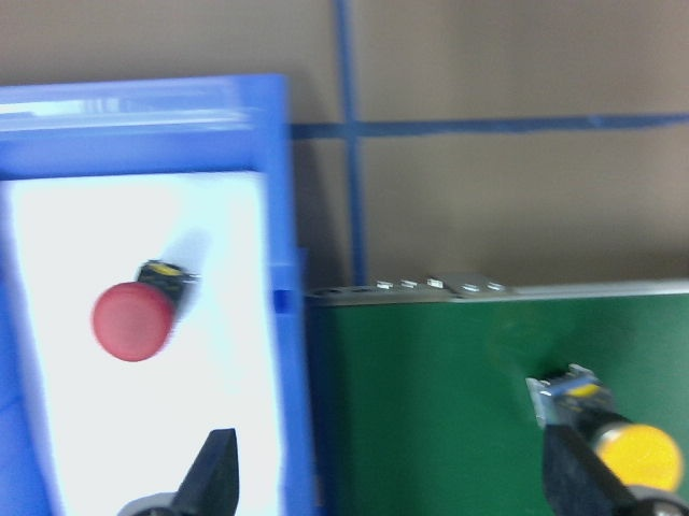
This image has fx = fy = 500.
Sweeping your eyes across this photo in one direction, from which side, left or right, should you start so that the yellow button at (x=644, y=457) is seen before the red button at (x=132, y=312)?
Right.
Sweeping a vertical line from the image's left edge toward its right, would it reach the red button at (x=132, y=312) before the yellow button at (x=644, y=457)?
Yes.
